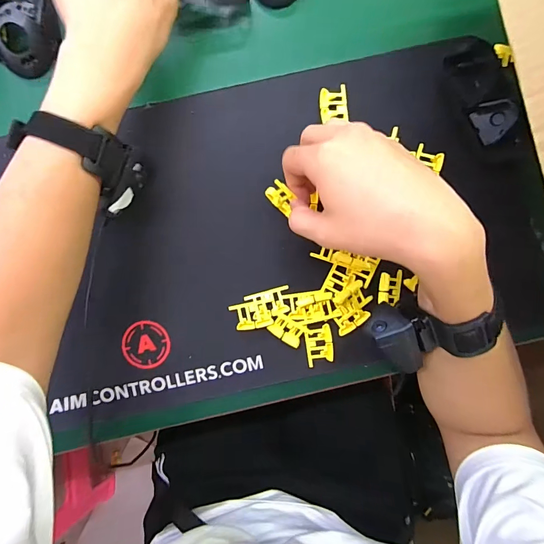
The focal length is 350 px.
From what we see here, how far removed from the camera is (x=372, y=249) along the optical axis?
240 mm

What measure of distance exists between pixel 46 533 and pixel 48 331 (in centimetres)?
12.8

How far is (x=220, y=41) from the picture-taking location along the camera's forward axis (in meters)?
0.379

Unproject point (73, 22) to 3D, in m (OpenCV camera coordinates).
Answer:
(-0.148, -0.186, 0.261)

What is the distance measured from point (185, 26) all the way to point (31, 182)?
0.254m

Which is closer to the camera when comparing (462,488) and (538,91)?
(538,91)

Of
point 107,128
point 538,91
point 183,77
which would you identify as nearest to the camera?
point 538,91

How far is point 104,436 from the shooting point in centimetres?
35.9

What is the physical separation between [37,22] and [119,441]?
3.644 ft

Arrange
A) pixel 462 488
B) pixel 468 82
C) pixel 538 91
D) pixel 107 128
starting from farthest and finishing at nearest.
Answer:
pixel 468 82 > pixel 462 488 > pixel 107 128 > pixel 538 91

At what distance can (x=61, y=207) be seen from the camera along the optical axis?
0.250 metres

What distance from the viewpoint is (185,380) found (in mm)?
352

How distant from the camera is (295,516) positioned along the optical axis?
444 millimetres

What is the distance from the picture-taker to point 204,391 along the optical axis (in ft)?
1.156

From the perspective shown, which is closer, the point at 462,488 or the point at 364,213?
the point at 364,213

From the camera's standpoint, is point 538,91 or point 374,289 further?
point 374,289

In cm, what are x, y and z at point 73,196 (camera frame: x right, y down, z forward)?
(-14.5, -5.5, 25.6)

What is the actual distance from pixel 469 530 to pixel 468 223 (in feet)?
0.815

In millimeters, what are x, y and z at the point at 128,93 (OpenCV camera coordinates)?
(-114, -141, 277)

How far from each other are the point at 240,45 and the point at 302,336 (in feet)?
1.045

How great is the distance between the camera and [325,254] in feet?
1.125

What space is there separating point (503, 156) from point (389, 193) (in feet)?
0.607

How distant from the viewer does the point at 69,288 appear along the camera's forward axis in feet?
0.898
